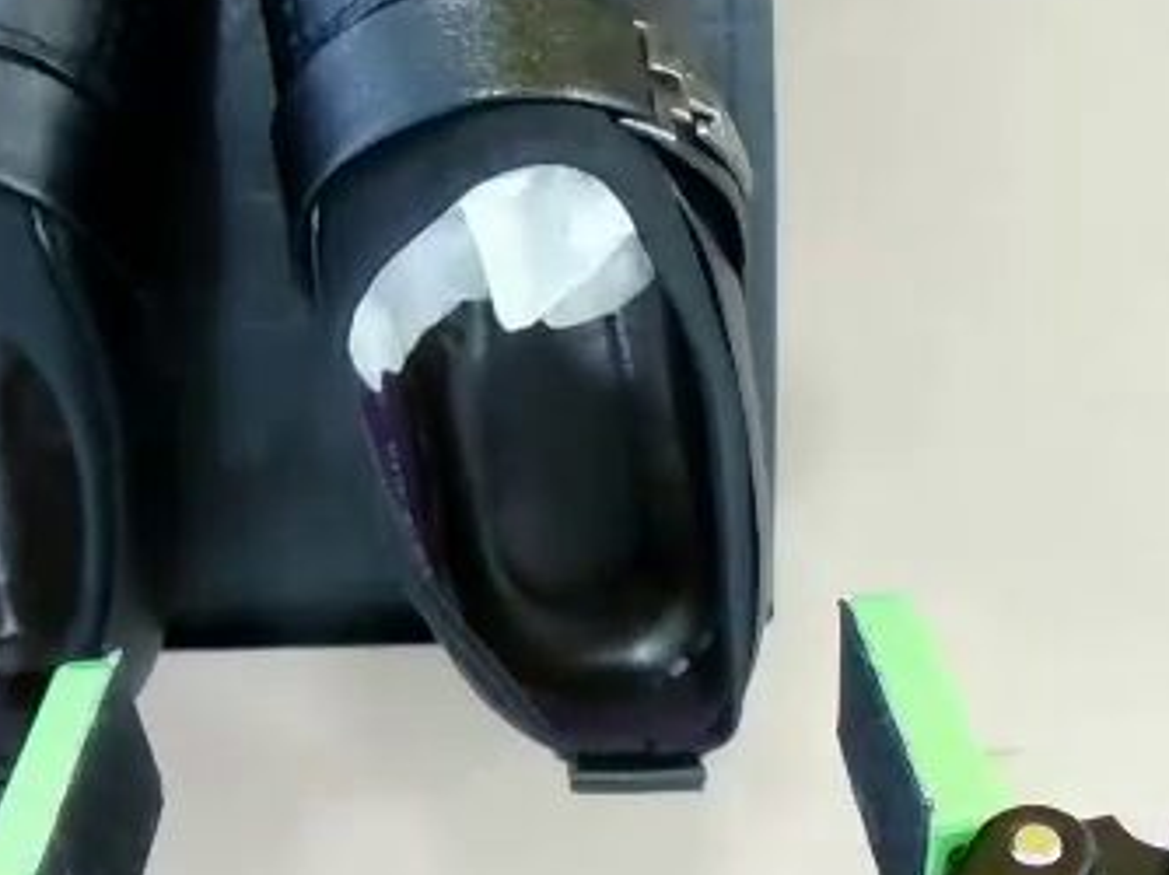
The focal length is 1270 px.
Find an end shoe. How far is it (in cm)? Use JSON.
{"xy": [484, 110], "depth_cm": 18.1}
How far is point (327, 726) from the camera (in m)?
0.36
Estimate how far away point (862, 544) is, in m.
0.36
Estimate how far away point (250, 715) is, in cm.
36.3
